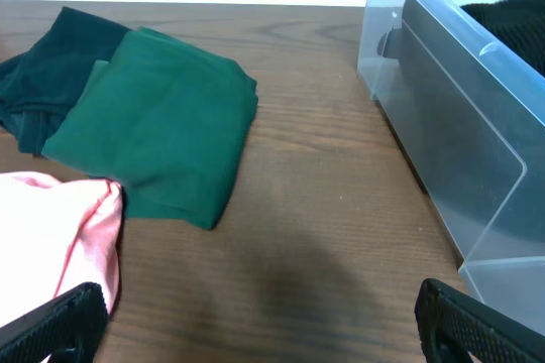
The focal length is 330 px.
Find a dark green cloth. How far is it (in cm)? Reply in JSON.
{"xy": [152, 131], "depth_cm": 23.8}
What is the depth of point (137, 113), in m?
0.24
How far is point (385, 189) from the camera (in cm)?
28.0
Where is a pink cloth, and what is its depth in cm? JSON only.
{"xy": [22, 227], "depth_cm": 20.1}
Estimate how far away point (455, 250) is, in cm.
24.1
